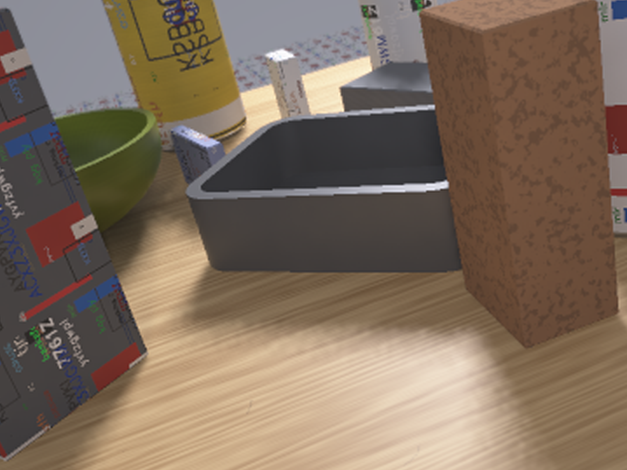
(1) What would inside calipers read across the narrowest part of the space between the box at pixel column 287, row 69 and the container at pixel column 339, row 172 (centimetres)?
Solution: 7
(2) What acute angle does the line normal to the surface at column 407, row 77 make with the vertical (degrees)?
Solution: 0
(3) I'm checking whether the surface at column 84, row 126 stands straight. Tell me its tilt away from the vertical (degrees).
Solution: 5
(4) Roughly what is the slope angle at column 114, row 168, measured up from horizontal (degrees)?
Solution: 86
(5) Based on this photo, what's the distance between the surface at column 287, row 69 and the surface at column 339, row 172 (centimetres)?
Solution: 10
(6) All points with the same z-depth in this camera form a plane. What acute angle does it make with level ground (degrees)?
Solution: 66
